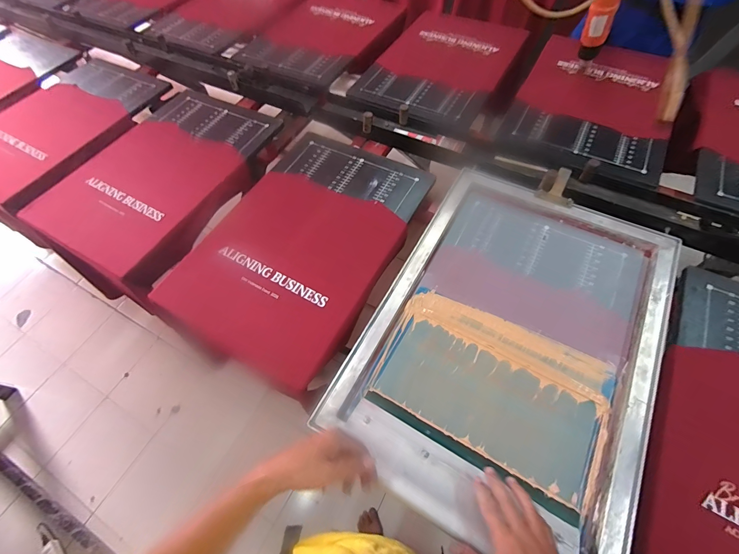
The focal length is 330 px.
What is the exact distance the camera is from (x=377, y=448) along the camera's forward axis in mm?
494

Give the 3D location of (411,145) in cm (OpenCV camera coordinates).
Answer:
(10.9, -34.6, 87.3)

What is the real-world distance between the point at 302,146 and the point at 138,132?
19.74 inches

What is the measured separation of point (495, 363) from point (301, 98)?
918 millimetres

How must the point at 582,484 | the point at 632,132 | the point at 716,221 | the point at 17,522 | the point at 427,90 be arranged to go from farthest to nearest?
the point at 17,522 > the point at 427,90 > the point at 632,132 > the point at 716,221 > the point at 582,484

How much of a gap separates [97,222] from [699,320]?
131.7 cm

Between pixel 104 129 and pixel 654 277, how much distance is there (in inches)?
57.50

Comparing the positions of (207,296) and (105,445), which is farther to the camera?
(105,445)

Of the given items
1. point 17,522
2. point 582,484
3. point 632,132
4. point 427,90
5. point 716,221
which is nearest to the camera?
point 582,484

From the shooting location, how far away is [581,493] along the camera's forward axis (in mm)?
494

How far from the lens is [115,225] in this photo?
0.806 meters

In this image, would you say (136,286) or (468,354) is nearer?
(468,354)

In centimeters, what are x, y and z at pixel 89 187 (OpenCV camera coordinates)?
(-73.3, -23.5, 87.3)

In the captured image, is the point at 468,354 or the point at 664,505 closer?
the point at 468,354

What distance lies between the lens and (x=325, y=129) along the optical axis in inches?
83.08

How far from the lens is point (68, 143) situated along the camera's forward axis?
971mm

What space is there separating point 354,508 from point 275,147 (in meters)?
1.218

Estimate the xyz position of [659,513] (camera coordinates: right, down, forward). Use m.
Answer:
(0.640, 0.522, 0.735)

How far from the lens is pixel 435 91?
100.3 centimetres

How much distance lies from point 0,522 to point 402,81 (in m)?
1.969

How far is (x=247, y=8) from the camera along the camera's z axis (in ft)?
4.501

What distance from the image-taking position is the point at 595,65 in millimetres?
987

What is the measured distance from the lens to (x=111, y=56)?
1.323 meters
